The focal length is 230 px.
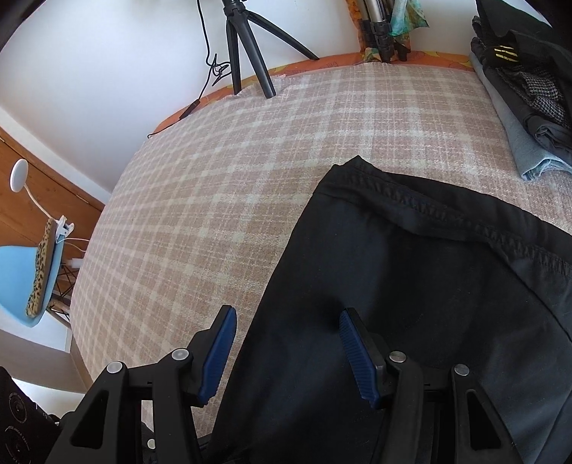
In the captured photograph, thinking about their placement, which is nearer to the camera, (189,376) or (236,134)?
(189,376)

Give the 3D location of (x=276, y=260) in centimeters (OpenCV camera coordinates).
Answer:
(-0.7, 2.2, 17.5)

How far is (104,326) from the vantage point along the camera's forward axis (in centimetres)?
24.6

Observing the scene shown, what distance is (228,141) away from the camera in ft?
0.95

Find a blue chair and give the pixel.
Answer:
(21, 282)

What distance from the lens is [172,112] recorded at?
0.56 metres

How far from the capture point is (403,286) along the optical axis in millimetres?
120

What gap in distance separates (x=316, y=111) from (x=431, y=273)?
0.706ft

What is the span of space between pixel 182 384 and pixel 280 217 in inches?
5.97

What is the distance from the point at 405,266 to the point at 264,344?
93mm

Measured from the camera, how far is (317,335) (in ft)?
0.40

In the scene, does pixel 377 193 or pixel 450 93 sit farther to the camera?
pixel 450 93

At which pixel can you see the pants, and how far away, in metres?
(414, 290), 0.116 metres

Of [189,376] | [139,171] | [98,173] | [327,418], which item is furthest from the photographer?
[98,173]

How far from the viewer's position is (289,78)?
12.30 inches

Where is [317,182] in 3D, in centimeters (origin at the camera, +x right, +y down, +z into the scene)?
(2.6, -4.2, 19.4)

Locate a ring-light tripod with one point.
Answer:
[253, 49]

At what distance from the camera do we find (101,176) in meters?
1.14

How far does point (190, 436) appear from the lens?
3.7 cm

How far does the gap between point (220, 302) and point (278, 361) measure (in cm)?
8.2
